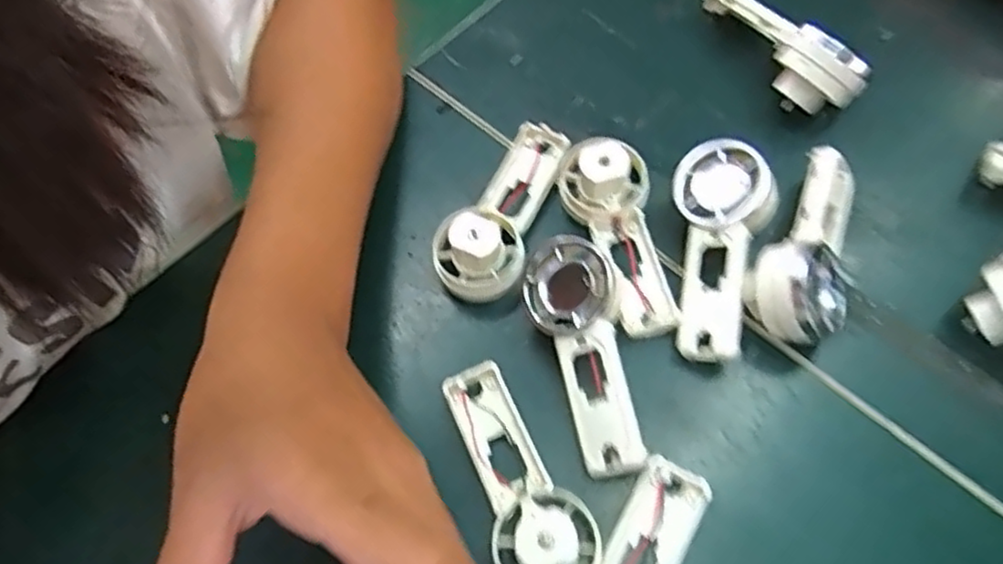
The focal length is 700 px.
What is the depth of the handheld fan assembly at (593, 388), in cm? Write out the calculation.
Endpoints: (557, 235), (604, 478)
Physical size ~ 10.2 cm
Size in pixels = sqrt((604 - 557)**2 + (478 - 235)**2) = 248 px
Depth = focal length * physical size / size in pixels = 700 * 10.2 / 248 = 28.8 cm
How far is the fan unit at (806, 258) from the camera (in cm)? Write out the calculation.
Endpoints: (812, 147), (800, 345)
Physical size ~ 8.5 cm
Size in pixels = sqrt((812 - 800)**2 + (345 - 147)**2) = 198 px
Depth = focal length * physical size / size in pixels = 700 * 8.5 / 198 = 30.1 cm
